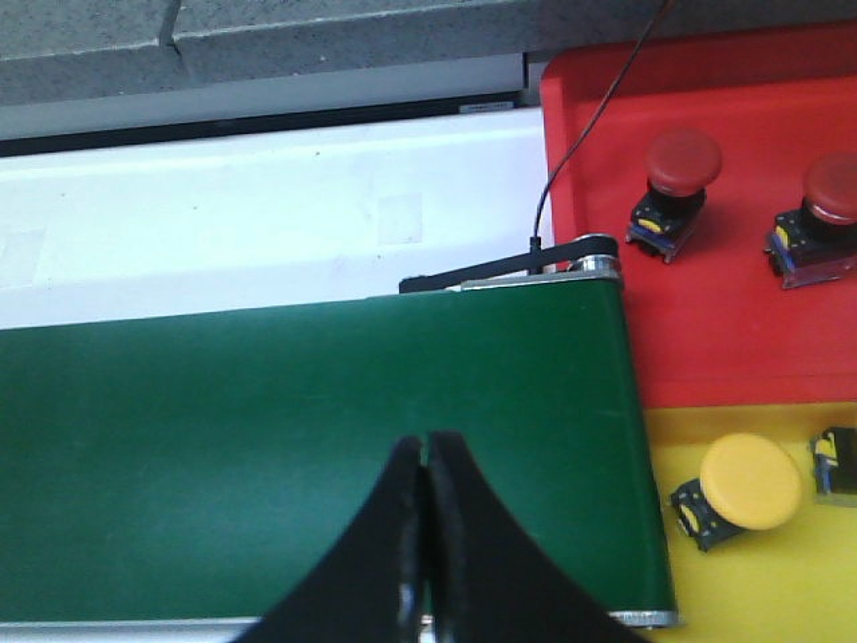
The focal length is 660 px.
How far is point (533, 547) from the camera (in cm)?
7.9
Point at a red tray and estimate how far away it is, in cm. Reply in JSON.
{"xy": [721, 335], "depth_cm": 36.9}
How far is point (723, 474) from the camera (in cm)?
26.3
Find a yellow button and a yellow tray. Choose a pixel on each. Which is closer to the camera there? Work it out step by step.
Yellow button: at (747, 476), depth ≈ 26.1 cm
Yellow tray: at (781, 583), depth ≈ 30.8 cm
Depths: 26.1 < 30.8
Closer: yellow button
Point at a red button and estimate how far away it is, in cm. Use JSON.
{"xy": [683, 160], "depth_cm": 33.8}
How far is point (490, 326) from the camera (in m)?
0.316
